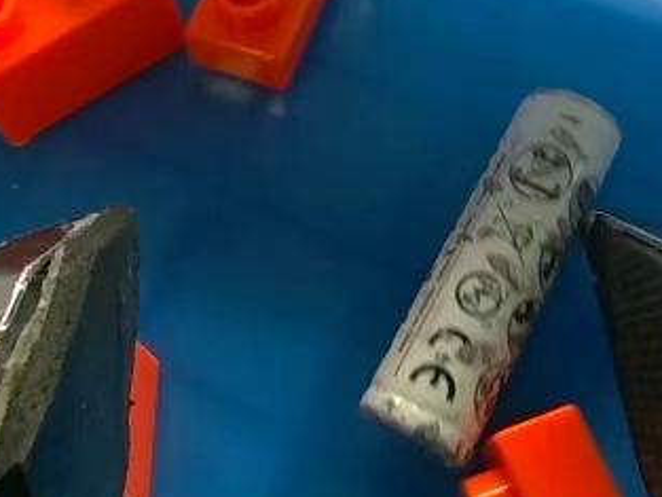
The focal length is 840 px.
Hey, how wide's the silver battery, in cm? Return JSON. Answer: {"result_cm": 1.3}
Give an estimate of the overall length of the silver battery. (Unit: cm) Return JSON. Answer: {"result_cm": 4.7}
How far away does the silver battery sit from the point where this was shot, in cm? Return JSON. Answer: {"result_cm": 10.1}
